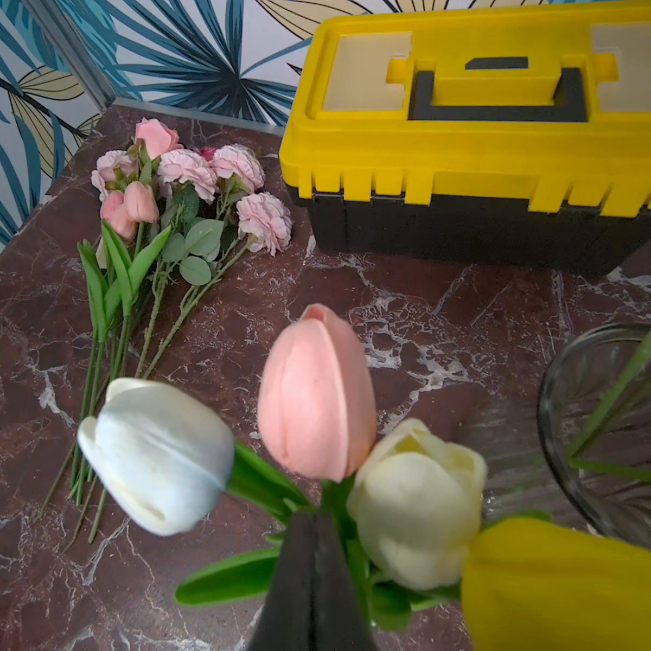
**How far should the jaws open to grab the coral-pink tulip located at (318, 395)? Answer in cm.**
3.2 centimetres

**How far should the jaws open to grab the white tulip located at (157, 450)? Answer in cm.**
3.9 centimetres

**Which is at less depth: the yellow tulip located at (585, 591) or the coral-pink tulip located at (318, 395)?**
the yellow tulip

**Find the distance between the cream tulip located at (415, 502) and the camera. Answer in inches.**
3.4 inches

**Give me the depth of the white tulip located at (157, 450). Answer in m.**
0.097 metres

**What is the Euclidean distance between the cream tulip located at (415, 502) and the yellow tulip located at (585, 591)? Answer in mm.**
32 millimetres

